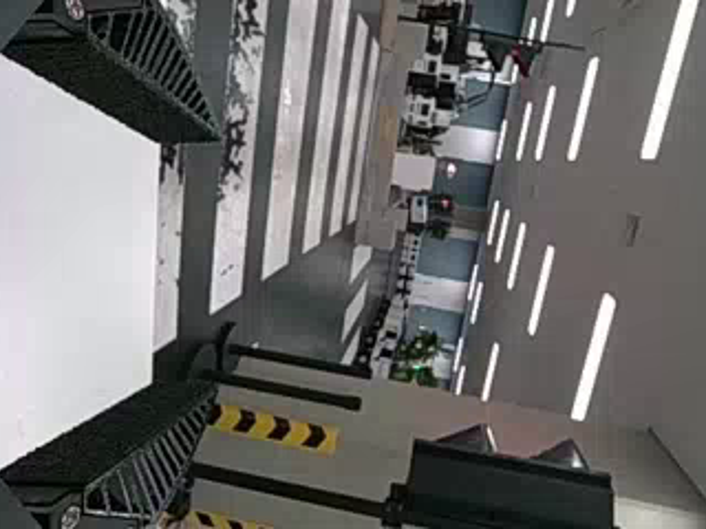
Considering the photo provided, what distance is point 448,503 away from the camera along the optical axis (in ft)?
5.409

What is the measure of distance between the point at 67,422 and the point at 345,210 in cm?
526.5

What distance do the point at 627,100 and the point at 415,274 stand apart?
36.888 ft

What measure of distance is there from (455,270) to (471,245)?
91.4cm

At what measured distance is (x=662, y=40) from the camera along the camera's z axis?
3.766m

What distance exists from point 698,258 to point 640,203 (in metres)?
1.086

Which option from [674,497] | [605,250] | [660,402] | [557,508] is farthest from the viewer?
[605,250]

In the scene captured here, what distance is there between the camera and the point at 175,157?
6.660ft

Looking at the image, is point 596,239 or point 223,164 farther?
point 596,239

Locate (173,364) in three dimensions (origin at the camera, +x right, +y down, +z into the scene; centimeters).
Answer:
(-85.2, 48.0, 234.9)

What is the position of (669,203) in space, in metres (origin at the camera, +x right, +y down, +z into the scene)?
(2.214, -0.425, 3.167)

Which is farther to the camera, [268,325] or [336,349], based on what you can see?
[336,349]

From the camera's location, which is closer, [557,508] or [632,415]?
[557,508]

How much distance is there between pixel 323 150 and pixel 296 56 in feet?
3.795

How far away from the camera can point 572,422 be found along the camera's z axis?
291.8 centimetres

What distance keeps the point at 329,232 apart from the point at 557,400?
2978mm

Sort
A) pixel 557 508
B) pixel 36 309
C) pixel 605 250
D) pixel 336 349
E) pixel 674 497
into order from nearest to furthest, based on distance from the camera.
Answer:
pixel 36 309 < pixel 557 508 < pixel 674 497 < pixel 605 250 < pixel 336 349

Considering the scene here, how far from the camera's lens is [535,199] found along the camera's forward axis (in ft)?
25.497

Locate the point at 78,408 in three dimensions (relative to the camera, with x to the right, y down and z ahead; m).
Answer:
(-0.309, 0.164, 0.563)

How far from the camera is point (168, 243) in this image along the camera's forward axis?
2.106m

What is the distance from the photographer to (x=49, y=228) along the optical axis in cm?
47.8

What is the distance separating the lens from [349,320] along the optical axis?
7626 millimetres

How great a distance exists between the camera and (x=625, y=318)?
3569 mm
